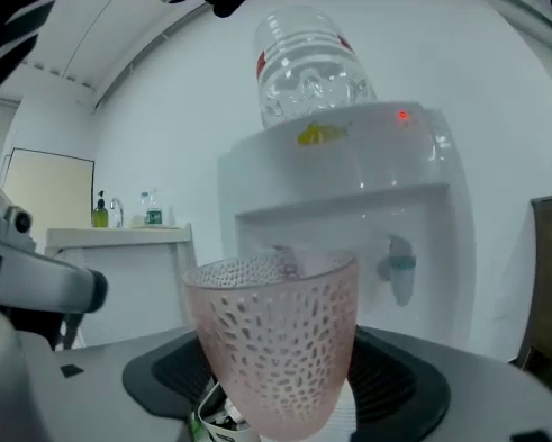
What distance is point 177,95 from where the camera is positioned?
29.79 inches

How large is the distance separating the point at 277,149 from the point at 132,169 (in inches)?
45.34

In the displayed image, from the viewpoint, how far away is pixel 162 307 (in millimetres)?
537

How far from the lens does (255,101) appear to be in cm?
59.7

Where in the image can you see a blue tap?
(398, 263)

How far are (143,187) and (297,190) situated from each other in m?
1.00

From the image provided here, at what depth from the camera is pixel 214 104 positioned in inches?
26.05

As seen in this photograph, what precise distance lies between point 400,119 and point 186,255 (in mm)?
790

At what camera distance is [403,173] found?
136mm

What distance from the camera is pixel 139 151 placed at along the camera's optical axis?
84.2cm

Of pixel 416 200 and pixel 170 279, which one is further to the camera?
pixel 170 279

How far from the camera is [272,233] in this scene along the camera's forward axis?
192 mm

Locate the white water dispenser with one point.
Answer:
[343, 178]

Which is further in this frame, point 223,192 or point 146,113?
point 146,113

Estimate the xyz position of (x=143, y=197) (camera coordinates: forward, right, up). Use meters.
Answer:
(0.753, -0.684, 0.137)

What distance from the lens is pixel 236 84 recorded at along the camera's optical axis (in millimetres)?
629

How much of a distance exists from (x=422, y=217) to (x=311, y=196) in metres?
0.11

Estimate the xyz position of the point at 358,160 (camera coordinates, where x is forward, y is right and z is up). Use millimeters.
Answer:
(152, 79, 60)

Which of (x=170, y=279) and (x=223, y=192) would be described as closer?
(x=223, y=192)
